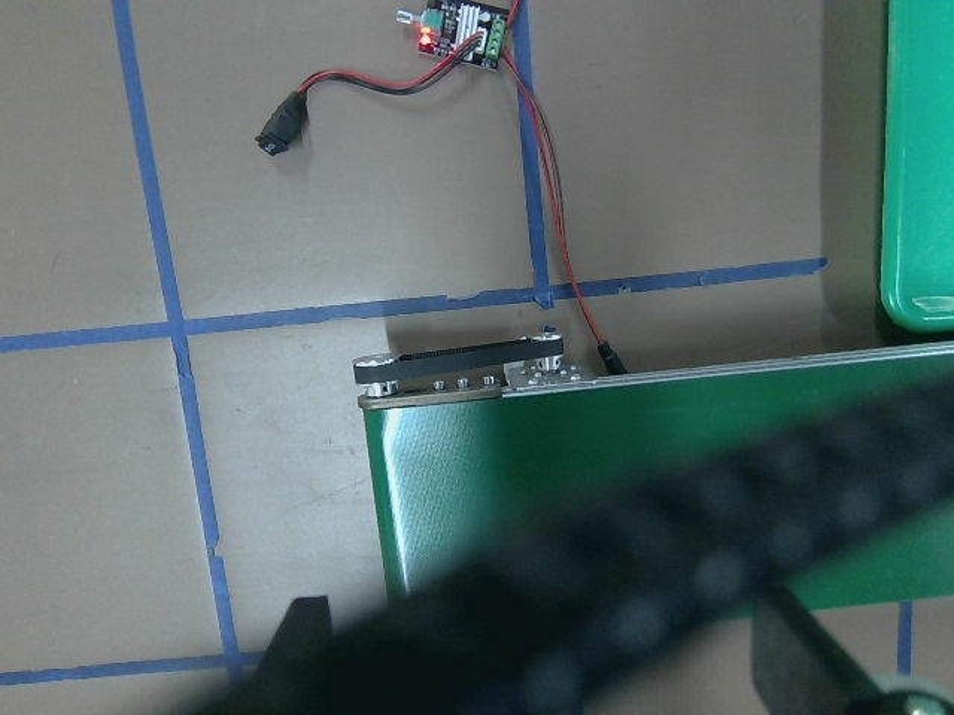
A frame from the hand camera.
Prompt: gripper-frame offset to the green tray @ (x=918, y=160), in meters?
Response: 0.261 m right, 0.152 m up and 0.294 m forward

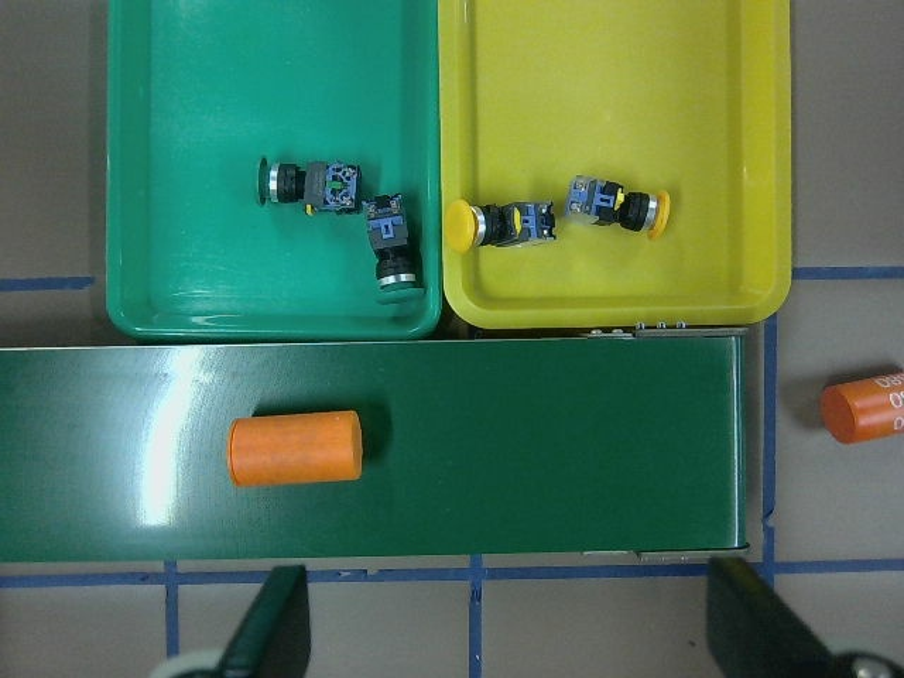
Prompt: gripper-frame offset to the yellow cap @ (x=459, y=225), in meters?
Response: 0.009 m left, 0.104 m up and 0.323 m forward

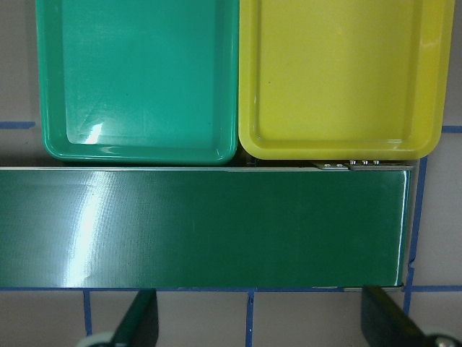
Prompt: gripper-frame offset to the green tray @ (x=138, y=75), in meters?
Response: 0.136 m left, 0.155 m up and 0.301 m forward

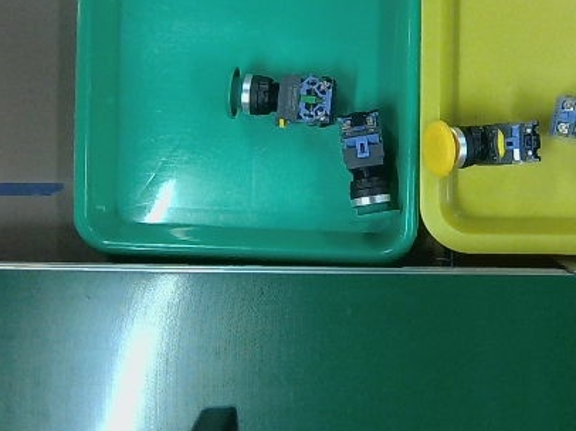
Prompt: gripper-frame offset to the yellow cap @ (x=437, y=143), in meters?
Response: 0.022 m right, 0.050 m up and 0.294 m forward

